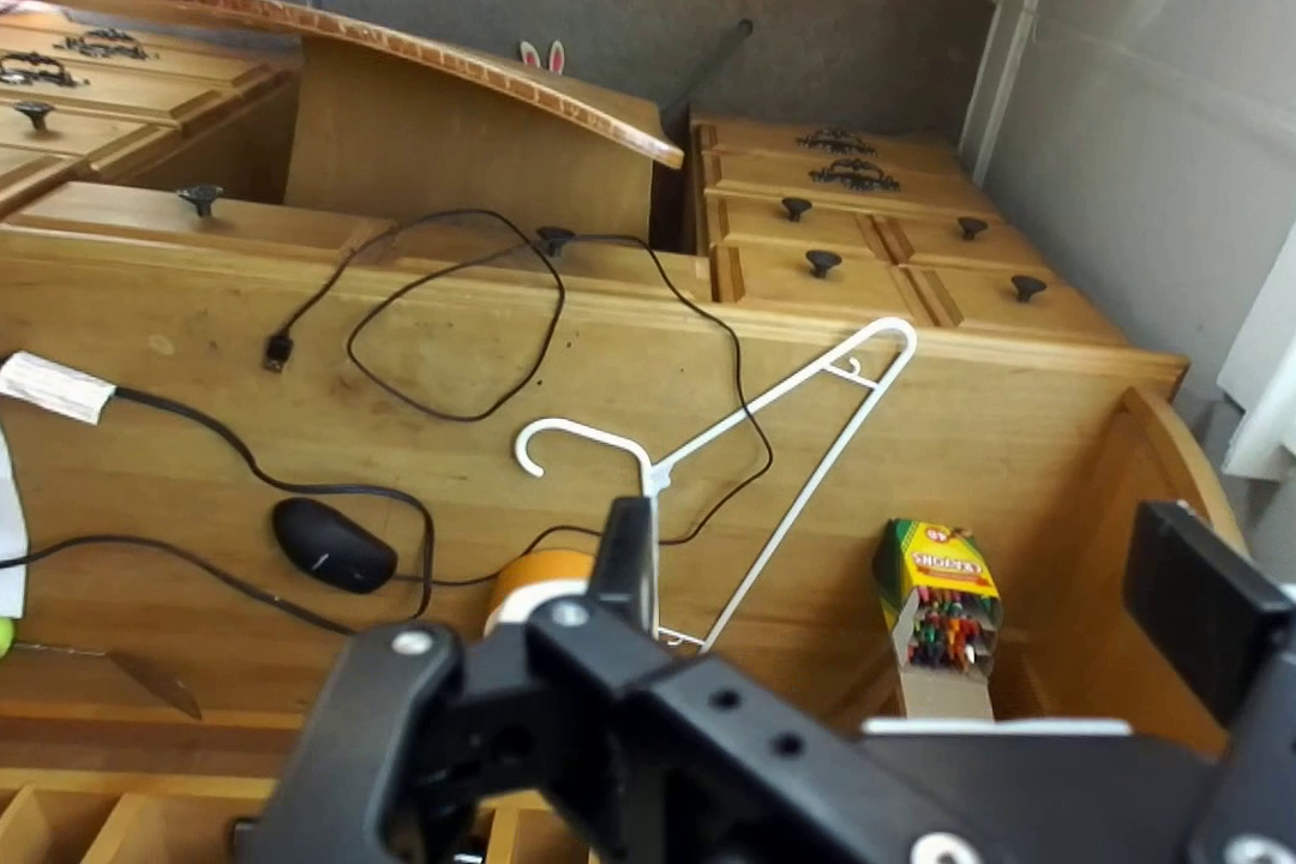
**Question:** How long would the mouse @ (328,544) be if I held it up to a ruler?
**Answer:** around 10.5 cm

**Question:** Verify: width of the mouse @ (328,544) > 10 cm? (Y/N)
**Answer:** N

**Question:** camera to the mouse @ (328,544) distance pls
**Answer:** around 70.9 cm

